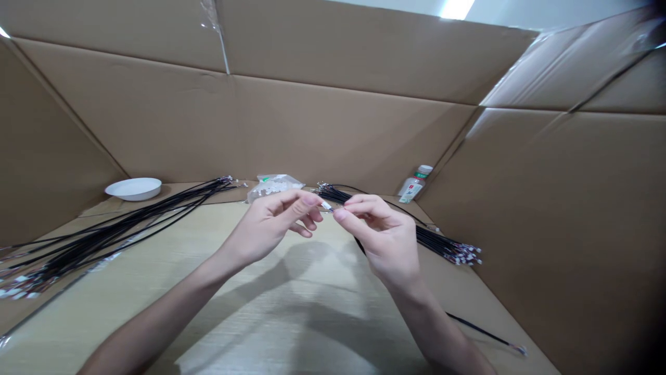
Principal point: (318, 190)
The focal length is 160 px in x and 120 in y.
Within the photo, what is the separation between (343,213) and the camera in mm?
171

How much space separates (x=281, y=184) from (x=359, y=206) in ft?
1.685

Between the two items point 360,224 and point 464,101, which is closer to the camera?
point 360,224

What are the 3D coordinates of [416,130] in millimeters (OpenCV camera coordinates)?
(312, -256, 524)

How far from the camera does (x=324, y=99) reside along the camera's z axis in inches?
18.59

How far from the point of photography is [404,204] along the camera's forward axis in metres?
0.663

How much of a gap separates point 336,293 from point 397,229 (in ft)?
0.903

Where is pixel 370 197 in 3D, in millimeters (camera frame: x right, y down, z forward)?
(64, 11, 201)

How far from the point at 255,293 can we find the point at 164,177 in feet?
2.080

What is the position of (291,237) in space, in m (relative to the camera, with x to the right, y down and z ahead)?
(-0.074, 0.169, 0.446)

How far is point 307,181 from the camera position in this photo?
0.720m

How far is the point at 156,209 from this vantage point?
0.477m

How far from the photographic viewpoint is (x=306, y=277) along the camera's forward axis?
35.2cm

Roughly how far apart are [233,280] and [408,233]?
364 mm

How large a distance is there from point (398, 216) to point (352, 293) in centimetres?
28.6

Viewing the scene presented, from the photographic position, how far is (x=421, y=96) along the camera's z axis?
0.447 meters

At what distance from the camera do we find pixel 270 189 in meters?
0.641

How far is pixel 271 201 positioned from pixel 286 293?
29.1cm

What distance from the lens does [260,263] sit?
0.370 metres
